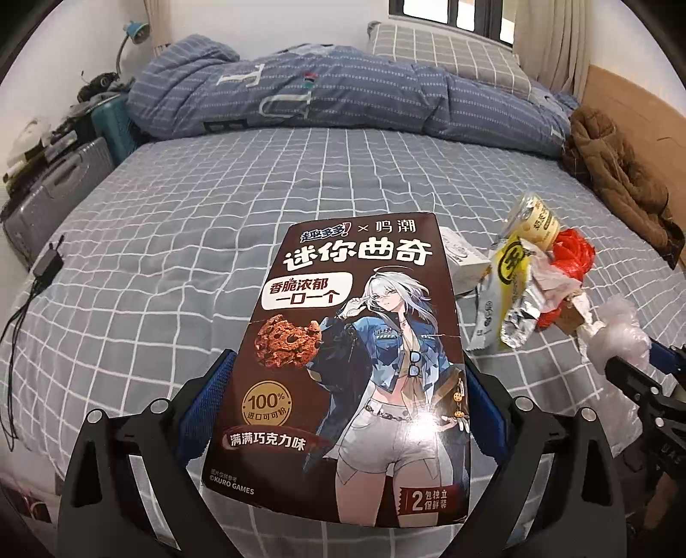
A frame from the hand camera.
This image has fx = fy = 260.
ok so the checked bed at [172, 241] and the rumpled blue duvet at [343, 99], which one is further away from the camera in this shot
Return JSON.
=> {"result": "rumpled blue duvet"}
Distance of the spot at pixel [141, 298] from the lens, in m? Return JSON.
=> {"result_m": 0.240}
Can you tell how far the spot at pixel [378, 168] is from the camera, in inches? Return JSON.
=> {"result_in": 18.9}
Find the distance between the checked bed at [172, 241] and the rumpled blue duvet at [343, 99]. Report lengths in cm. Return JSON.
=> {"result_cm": 57.2}
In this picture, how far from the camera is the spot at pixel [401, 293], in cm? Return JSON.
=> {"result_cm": 10.7}
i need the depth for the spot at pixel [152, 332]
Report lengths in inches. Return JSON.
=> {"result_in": 8.4}
